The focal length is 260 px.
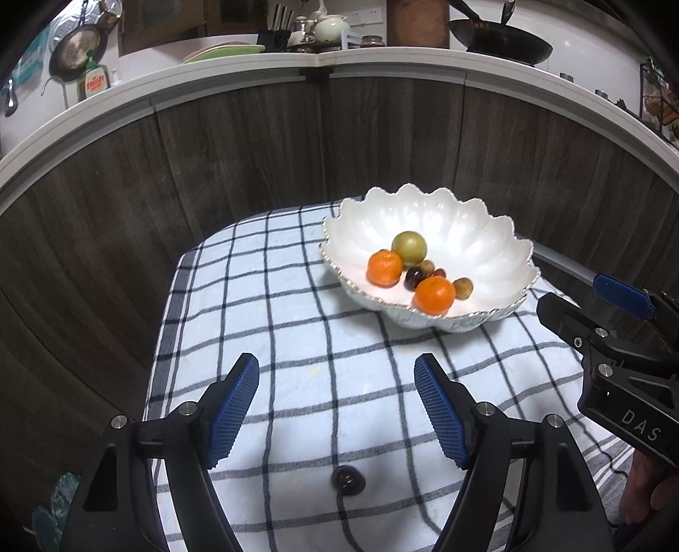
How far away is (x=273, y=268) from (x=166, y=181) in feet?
0.90

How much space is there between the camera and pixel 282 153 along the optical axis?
1.905 ft

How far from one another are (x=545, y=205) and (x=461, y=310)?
0.39 meters

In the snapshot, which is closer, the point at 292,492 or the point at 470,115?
the point at 292,492

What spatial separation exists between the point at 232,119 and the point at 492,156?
21.80 inches

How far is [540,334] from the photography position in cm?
25.1

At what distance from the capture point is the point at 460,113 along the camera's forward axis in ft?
1.36

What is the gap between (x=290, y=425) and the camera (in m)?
0.21

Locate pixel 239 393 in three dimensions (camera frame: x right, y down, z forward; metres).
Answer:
(-0.037, 0.041, 0.090)

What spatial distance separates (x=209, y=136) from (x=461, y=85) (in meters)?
0.52

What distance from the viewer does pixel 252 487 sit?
0.547 ft

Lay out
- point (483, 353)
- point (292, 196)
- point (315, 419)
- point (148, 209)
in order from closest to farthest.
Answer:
point (315, 419), point (483, 353), point (148, 209), point (292, 196)

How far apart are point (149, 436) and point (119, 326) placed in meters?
0.49

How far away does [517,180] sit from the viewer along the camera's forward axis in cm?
42.7

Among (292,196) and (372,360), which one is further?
(292,196)

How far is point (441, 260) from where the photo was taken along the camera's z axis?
358mm

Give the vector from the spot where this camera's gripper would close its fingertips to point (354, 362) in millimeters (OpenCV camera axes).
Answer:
(21, 41, 130)

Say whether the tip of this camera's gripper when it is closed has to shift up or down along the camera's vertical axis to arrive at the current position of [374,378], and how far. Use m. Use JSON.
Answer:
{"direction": "down", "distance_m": 0.054}

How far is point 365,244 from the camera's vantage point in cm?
38.4

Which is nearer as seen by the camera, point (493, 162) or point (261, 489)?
point (261, 489)

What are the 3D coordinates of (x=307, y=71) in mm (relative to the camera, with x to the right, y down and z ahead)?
(-72, -566, 501)

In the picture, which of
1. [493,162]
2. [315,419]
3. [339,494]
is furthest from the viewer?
[493,162]

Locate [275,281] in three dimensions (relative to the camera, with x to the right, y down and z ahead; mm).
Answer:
(-83, -10, 354)

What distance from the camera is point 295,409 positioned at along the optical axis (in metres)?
0.22

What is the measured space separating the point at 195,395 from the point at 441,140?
0.64 m

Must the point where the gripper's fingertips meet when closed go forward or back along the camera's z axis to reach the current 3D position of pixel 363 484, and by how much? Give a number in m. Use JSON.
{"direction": "forward", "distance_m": 0.029}

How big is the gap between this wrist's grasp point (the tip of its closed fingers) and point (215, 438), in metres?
0.08
